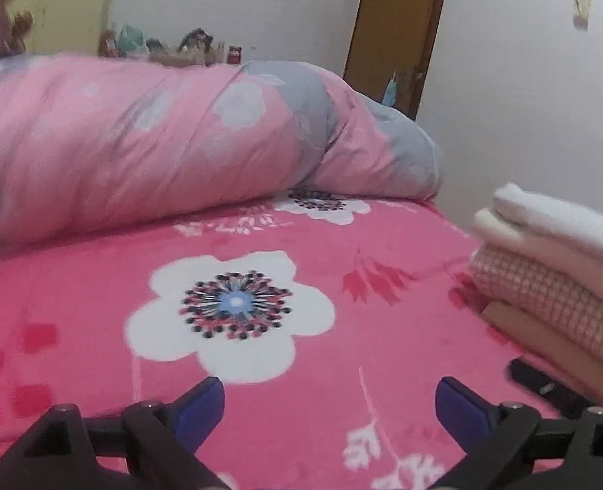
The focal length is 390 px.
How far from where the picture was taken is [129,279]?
429 millimetres

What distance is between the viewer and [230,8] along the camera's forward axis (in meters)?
2.090

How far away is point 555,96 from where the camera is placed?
124.2cm

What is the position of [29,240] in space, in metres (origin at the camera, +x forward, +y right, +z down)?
(0.461, -0.388, -0.019)

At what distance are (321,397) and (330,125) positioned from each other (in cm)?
57.1

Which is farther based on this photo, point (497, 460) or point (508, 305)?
point (508, 305)

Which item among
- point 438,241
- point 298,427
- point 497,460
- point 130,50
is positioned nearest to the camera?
point 497,460

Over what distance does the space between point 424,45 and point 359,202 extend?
1.535 metres

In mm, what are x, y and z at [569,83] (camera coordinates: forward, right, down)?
(1174, 1013, -668)

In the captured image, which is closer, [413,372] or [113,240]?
[413,372]

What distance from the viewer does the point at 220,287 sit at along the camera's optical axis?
17.68 inches

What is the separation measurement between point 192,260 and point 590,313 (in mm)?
497

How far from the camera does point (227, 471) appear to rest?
232mm

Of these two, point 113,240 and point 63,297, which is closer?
point 63,297

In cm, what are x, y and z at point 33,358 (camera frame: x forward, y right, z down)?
(29.1, -25.1, 9.5)

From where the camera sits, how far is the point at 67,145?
44.1 centimetres

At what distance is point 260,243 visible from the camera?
1.833 ft

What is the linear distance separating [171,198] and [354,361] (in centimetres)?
36.9

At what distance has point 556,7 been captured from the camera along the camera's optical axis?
114.3cm

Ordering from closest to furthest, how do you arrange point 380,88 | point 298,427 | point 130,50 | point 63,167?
point 298,427 < point 63,167 < point 130,50 < point 380,88

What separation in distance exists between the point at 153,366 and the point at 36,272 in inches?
9.00

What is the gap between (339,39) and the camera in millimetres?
2438

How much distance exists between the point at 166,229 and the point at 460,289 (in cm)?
44.1
